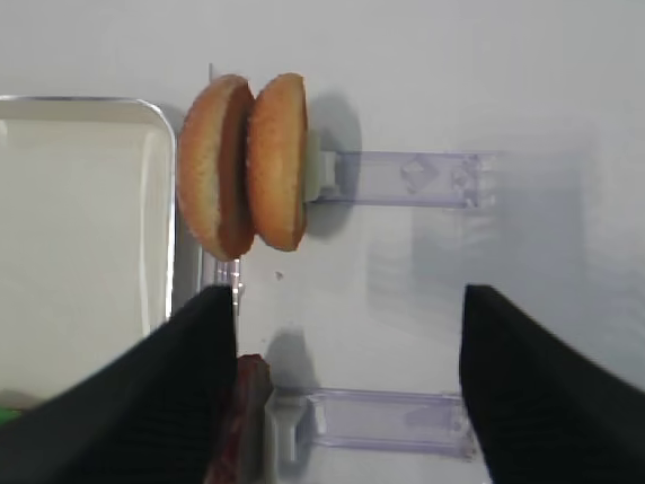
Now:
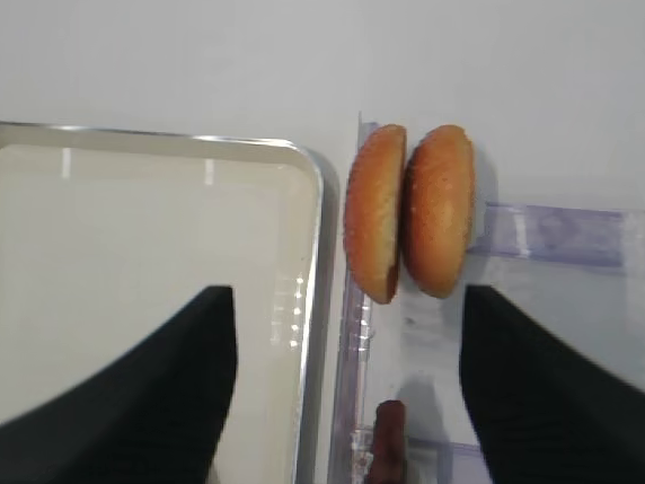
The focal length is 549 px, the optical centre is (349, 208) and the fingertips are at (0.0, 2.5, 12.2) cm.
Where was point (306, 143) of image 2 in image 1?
[162, 99]
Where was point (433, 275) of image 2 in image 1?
[270, 229]
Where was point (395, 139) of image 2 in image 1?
[222, 91]
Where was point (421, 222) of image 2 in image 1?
[253, 176]
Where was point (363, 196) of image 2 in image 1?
[186, 153]
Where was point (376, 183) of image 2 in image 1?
[196, 138]
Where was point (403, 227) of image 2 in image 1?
[242, 182]
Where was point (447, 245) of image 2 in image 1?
[278, 198]
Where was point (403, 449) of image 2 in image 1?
[250, 401]
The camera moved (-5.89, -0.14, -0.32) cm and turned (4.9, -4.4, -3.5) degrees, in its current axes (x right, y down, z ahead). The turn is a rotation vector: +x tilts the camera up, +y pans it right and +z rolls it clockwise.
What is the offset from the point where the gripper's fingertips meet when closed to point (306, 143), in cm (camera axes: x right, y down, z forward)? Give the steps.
In image 1: (162, 99)
Lens distortion: small
Without the rotation = (162, 99) rotated by (-4.9, 4.4, 3.5) degrees = (215, 139)
Disparity in x = 215 - 306 = -91 px
Pixels from centre = 215 - 349 = -134 px
Depth = (focal length × move right - pixels from centre × move ahead) / disparity = (549 × (-5.89) - (-134) × (-0.32)) / (-91) = (-3233.61 - 42.88) / (-91) = -3276.49 / (-91) = 36.0 cm
Right of the camera = (x - centre x) × depth / focal length = (306 - 349) × 36.0 / 549 = -2.8 cm
Down from the camera = (y - centre y) × depth / focal length = (143 - 208) × 36.0 / 549 = -4.3 cm
Offset = (right, down, depth) - fingertips = (-2.8, -4.3, 36.0) - (0.0, 2.5, 12.2) = (-2.8, -6.8, 23.8) cm
Is that point where the fingertips would close? no
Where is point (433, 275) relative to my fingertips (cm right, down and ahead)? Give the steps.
In image 1: (270, 229)
Lens distortion: small
Without the rotation = (270, 229) rotated by (-4.9, 4.4, 3.5) degrees = (310, 272)
Disparity in x = 310 - 433 = -123 px
Pixels from centre = 310 - 349 = -39 px
Depth = (focal length × move right - pixels from centre × move ahead) / disparity = (549 × (-5.89) - (-39) × (-0.32)) / (-123) = (-3233.61 - 12.48) / (-123) = -3246.09 / (-123) = 26.4 cm
Right of the camera = (x - centre x) × depth / focal length = (433 - 349) × 26.4 / 549 = 4.0 cm
Down from the camera = (y - centre y) × depth / focal length = (275 - 208) × 26.4 / 549 = 3.2 cm
Offset = (right, down, depth) - fingertips = (4.0, 3.2, 26.4) - (0.0, 2.5, 12.2) = (4.0, 0.7, 14.2) cm
Is that point where the fingertips would close? no
